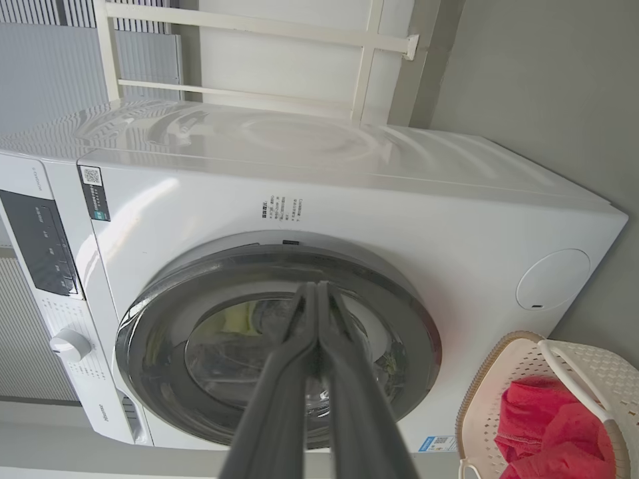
Q: ok so the white rack near (241, 60) and the door near (413, 325), which one is further away from the camera in this shot
A: The white rack
Q: Estimate the camera's range to the surface at (492, 34).
A: 72.0 cm
Q: Straight-line distance, the door near (413, 325) to the white rack near (241, 60)?
A: 87.8 cm
Q: From the camera's point of view, is the surface at (464, 219) or the surface at (206, 421) farther away?
A: The surface at (206, 421)
Q: What distance separates the surface at (419, 426) from the camera?
A: 62.4 cm
Q: How far is the surface at (415, 412) from the surface at (266, 143)?
A: 53.4 cm
